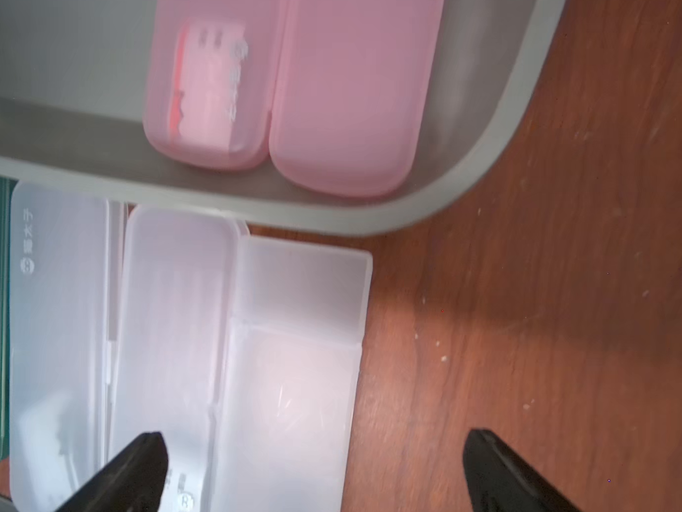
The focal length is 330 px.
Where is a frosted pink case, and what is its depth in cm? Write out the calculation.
Position in the image: (364, 20)
Edges: (280, 61), (427, 88)
Apparent size = √((427 − 280)² + (88 − 61)²) = 149 px
Physical size ≈ 7.1 cm
Depth = focal length × physical size ÷ apparent size = 330 × 7.1 ÷ 149 = 15.7 cm
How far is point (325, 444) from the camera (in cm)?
19.1
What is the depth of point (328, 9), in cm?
15.6
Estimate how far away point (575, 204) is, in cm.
16.4
